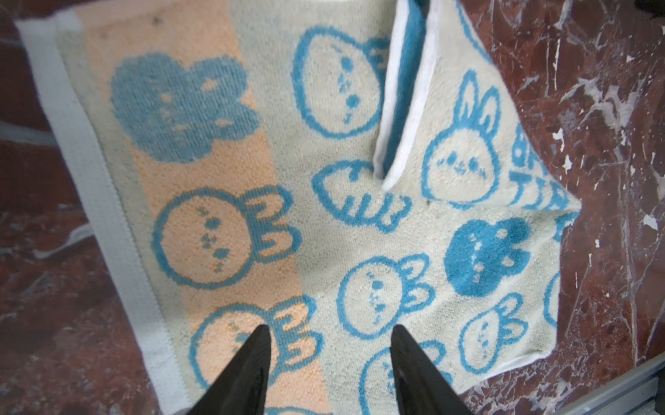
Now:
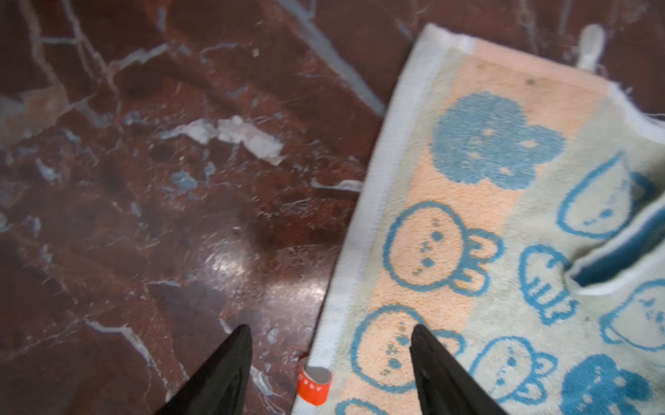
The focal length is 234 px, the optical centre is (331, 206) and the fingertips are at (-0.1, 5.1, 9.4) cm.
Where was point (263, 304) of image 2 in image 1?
[80, 393]
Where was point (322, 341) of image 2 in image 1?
[162, 388]
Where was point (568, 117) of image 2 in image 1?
[215, 35]
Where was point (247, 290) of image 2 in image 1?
[52, 392]
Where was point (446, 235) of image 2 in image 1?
[221, 217]
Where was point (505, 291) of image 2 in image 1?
[320, 230]
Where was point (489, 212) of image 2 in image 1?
[248, 169]
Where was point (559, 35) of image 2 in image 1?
out of view
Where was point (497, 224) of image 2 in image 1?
[267, 175]
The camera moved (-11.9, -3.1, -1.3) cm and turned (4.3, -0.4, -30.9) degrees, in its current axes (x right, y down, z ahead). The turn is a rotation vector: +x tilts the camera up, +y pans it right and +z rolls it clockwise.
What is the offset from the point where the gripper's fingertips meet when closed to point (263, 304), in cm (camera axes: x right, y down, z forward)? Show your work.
Same point in image 1: (80, 393)
Lens distortion: small
Corrected for the turn = (80, 393) rotated by (-4.3, 0.4, 30.9) degrees = (7, 256)
Parallax in x = 7 - 263 = -256 px
Pixels from centre = 7 - 331 = -324 px
Depth = (focal length * move right - pixels from centre * move ahead) / parallax = (234 * (-11.9) - (-324) * (-1.3)) / (-256) = (-2784.6 - 421.2) / (-256) = -3205.8 / (-256) = 12.5 cm
Right of the camera ~ -3.6 cm
Down from the camera ~ 4.9 cm
From the fingertips = (right, down, depth) - fingertips = (-3.6, 4.9, 12.5) - (-0.1, 5.1, 9.4) = (-3.5, -0.2, 3.1) cm
Would closing now pinch that exact spot? no
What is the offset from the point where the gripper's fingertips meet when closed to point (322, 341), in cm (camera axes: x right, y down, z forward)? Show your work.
Same point in image 1: (162, 388)
Lens distortion: small
Corrected for the turn = (162, 388) rotated by (-4.3, 0.4, 30.9) degrees = (80, 296)
Parallax in x = 80 - 322 = -242 px
Pixels from centre = 80 - 331 = -251 px
Depth = (focal length * move right - pixels from centre * move ahead) / parallax = (234 * (-11.9) - (-251) * (-1.3)) / (-242) = (-2784.6 - 326.3) / (-242) = -3110.9 / (-242) = 12.9 cm
Right of the camera ~ -0.5 cm
Down from the camera ~ 7.0 cm
From the fingertips = (right, down, depth) - fingertips = (-0.5, 7.0, 12.9) - (-0.1, 5.1, 9.4) = (-0.4, 1.9, 3.5) cm
Would closing now pinch that exact spot? no
